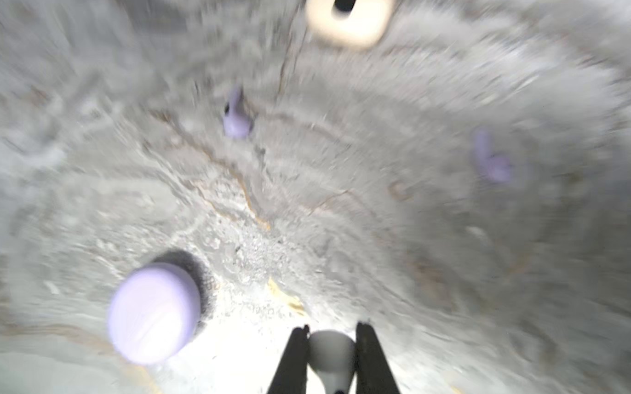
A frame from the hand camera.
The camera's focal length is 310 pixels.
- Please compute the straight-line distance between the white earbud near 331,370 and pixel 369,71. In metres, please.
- 0.164 metres
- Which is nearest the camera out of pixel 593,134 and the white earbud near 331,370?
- The white earbud near 331,370
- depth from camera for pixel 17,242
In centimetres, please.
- 21.4 centimetres
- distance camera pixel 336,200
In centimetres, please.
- 19.0 centimetres
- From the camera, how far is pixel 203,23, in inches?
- 8.3 inches
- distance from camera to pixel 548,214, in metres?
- 0.173 metres
